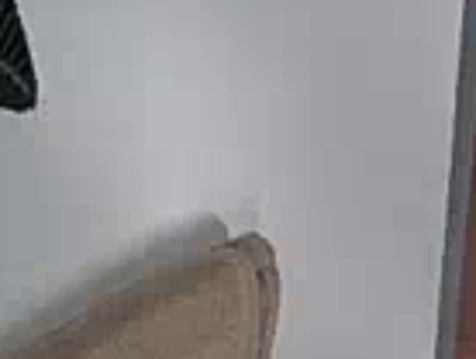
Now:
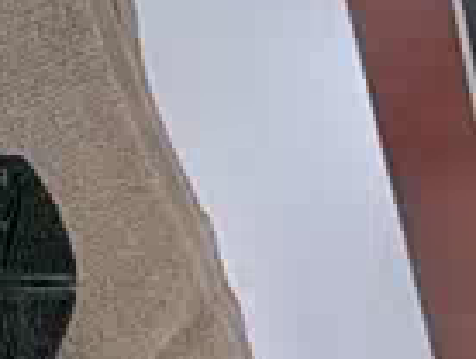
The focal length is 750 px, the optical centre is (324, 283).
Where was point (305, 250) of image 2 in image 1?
[356, 161]
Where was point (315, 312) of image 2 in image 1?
[348, 215]
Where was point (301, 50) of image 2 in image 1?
out of view
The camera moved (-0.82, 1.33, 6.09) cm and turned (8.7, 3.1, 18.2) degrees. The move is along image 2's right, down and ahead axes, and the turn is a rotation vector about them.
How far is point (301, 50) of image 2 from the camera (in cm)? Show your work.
Same point in image 1: out of view, so can't triangulate
Estimated depth ~ 40.2 cm
